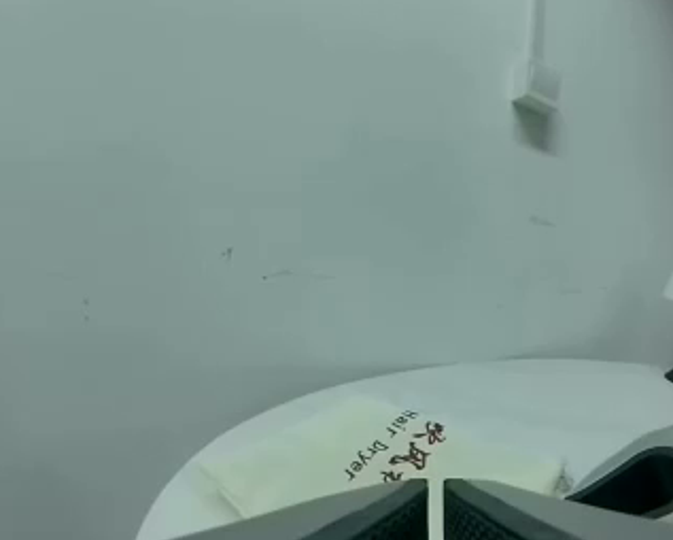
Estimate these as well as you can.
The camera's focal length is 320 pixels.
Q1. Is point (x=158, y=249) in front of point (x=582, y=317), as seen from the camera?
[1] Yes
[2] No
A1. [1] Yes

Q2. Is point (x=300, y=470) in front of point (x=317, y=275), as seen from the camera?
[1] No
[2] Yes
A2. [2] Yes

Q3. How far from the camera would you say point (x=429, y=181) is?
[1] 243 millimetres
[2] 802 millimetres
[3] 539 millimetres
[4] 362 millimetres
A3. [3] 539 millimetres

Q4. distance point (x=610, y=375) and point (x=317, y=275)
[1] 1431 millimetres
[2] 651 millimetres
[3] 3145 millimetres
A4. [2] 651 millimetres

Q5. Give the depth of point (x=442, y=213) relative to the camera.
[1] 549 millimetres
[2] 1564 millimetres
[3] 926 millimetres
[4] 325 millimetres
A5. [1] 549 millimetres

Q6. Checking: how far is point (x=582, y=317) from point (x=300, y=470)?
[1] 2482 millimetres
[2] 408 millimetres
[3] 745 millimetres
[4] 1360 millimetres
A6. [3] 745 millimetres

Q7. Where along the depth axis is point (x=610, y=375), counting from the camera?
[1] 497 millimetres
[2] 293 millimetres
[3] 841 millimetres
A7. [1] 497 millimetres

